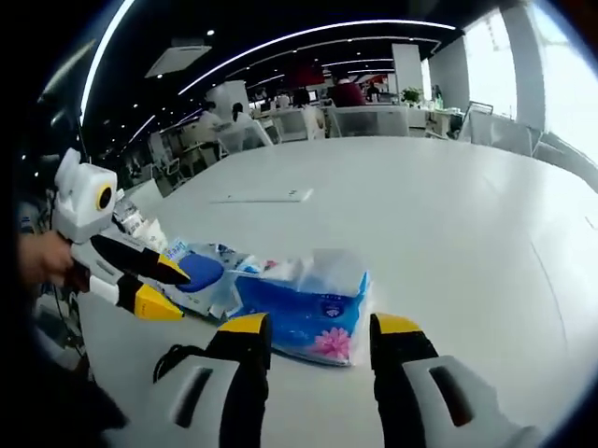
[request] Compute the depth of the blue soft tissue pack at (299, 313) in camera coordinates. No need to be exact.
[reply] 18 centimetres
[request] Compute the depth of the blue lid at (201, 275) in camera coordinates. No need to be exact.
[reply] 27 centimetres
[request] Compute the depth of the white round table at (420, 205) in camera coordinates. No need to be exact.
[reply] 35 centimetres
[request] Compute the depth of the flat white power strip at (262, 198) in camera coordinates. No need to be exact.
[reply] 48 centimetres
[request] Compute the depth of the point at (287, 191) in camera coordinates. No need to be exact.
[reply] 49 centimetres
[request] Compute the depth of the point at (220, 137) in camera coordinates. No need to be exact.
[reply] 116 centimetres
